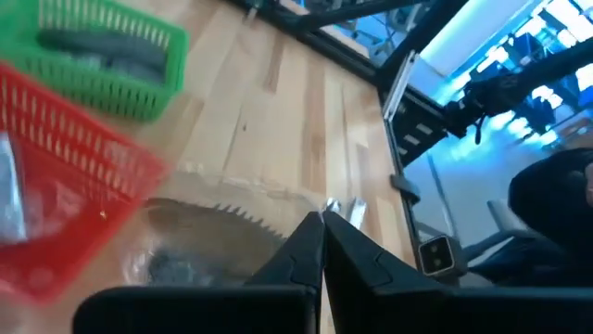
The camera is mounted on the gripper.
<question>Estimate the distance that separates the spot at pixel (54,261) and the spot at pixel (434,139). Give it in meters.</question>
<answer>0.777 m</answer>
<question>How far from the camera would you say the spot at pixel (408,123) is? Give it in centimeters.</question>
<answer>73.9 cm</answer>
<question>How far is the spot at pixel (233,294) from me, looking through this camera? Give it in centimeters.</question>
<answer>3.4 cm</answer>
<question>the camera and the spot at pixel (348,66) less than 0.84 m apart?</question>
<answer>yes</answer>
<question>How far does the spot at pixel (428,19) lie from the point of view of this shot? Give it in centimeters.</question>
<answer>56.7 cm</answer>
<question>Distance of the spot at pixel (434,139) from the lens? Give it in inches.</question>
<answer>30.2 in</answer>
